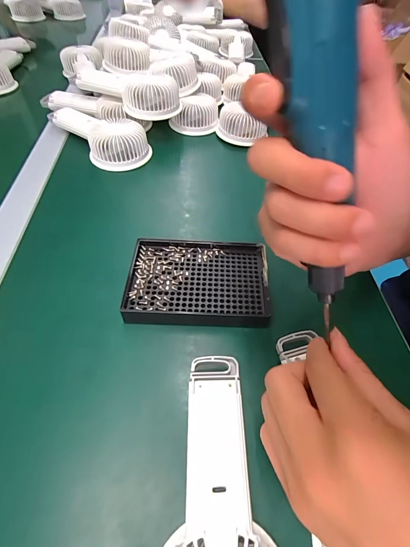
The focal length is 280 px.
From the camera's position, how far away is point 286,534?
0.192 m

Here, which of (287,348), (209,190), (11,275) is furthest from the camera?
(209,190)

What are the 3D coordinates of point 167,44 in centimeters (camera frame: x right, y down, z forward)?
(-7.8, -48.4, 57.4)

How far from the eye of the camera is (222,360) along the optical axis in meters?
0.239

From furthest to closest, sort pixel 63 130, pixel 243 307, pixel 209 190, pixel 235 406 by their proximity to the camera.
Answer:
pixel 63 130 → pixel 209 190 → pixel 243 307 → pixel 235 406

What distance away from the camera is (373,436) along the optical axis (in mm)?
124

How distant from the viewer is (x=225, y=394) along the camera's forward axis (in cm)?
21.7

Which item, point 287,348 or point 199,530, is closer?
point 199,530

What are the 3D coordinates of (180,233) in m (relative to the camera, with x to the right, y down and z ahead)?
(-0.029, -0.051, 0.348)

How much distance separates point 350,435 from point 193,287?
187 mm

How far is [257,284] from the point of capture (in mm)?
289

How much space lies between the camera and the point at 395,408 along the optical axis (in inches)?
5.99

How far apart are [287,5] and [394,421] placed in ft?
0.675

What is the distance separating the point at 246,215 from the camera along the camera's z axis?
1.166 ft

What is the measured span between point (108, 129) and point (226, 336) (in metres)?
0.336

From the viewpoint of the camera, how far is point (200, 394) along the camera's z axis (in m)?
0.217

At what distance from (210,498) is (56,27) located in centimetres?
116.6

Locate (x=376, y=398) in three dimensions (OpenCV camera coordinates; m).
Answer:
(0.097, 0.069, 0.157)

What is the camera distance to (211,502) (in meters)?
0.177

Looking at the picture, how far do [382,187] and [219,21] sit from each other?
860 mm

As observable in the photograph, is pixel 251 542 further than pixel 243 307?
No

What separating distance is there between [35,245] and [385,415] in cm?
36.8

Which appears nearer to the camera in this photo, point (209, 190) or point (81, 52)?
point (209, 190)
